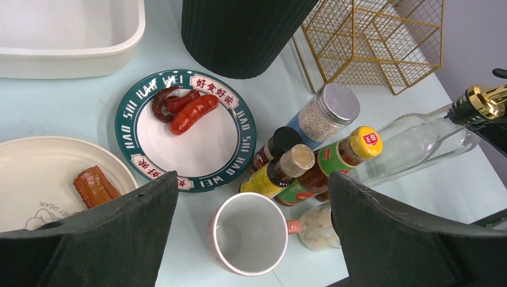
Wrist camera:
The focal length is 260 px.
Jaw opening for the pink mug located at 248,234? No need to be exact.
3 inches
Checking: how far is the cream plate located at 36,173 from my camera right now? No need to be exact.
11 inches
between the green-rimmed plate located at 128,128 and the yellow-capped sauce bottle located at 364,142 which is further from camera
the green-rimmed plate
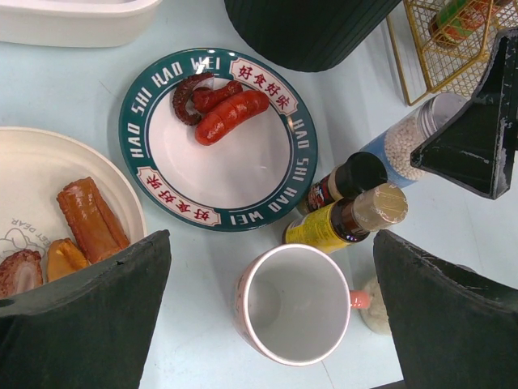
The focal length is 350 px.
Checking: how far is the dark-capped bottle located at 347,178 from my camera right now? No need to be exact.
11 inches
between the yellow-labelled bottle located at 342,223 and the pink-handled mug located at 294,304 which is further from camera
the pink-handled mug
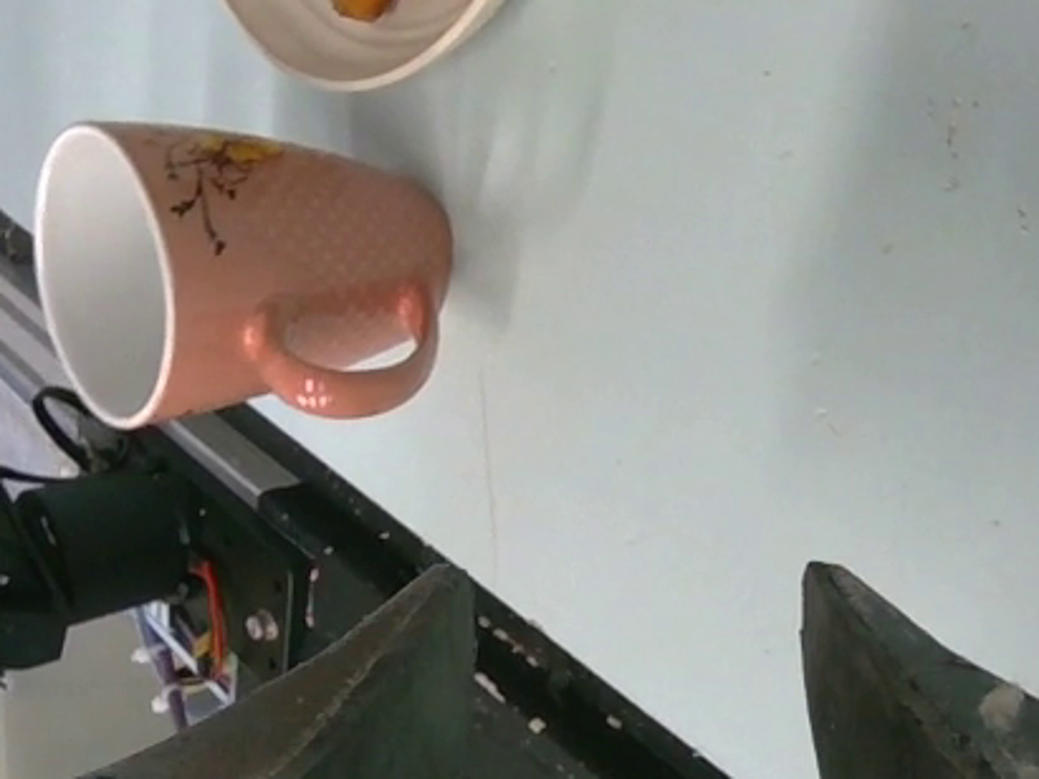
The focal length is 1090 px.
Checking: how far is the pink mug located at 231,266 from my camera right now? No need to be exact.
11 inches
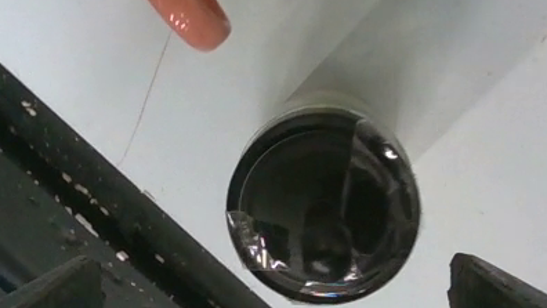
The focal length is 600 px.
Checking: how far is the black-lidded jar located at 323,205 from my camera right now? No need to be exact.
7 inches
